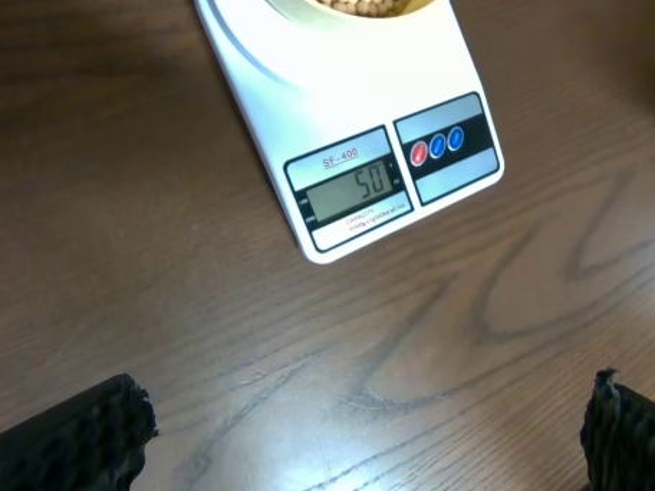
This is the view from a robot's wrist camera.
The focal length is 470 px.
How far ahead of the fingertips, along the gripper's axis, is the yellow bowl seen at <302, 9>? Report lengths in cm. Along the tool axis, the yellow bowl seen at <302, 9> sits beyond the tool tip by 16.5 cm.
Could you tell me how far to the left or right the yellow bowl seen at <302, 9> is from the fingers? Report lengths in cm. The side-to-side move that centers the gripper on the yellow bowl seen at <302, 9> is 3.1 cm to the left.
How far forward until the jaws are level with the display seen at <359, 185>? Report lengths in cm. The forward distance from the fingertips along the tool axis to the display seen at <359, 185> is 19.0 cm.
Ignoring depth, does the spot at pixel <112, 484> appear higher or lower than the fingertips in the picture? In the picture, the spot at pixel <112, 484> appears lower than the fingertips.
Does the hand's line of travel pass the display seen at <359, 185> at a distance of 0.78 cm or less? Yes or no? No.
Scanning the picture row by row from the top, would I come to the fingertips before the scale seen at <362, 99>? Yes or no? No.
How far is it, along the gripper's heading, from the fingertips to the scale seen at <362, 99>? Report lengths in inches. The axial distance from the jaws to the scale seen at <362, 99> is 8.3 in.
